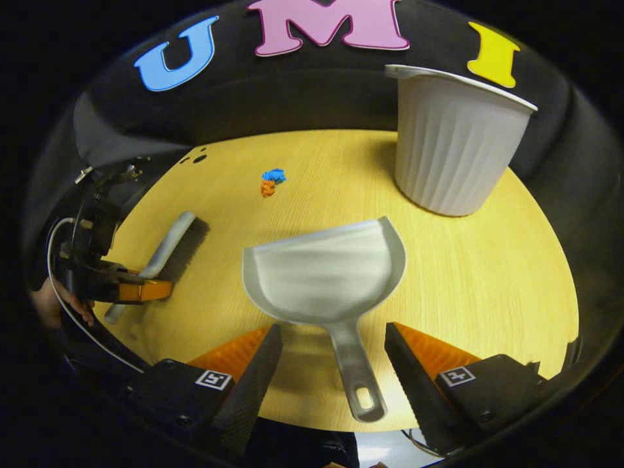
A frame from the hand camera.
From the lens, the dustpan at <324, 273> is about 24.6 cm away.
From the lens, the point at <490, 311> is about 16.9 cm away.
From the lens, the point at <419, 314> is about 19.4 cm away.
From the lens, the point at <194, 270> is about 28.1 cm away.
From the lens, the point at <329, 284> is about 23.6 cm away.
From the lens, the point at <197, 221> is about 35.2 cm away.
